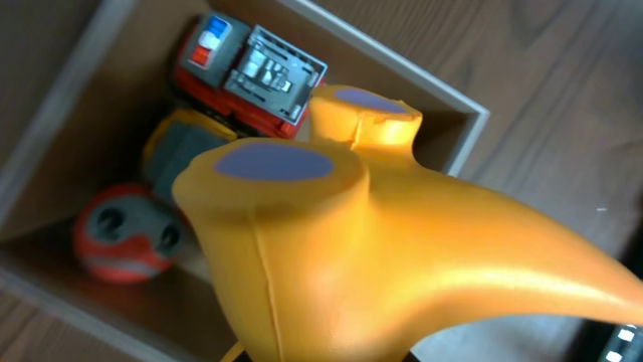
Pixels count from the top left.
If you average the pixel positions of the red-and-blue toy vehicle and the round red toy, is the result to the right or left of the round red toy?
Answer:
right
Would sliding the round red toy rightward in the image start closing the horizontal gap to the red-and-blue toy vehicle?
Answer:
yes
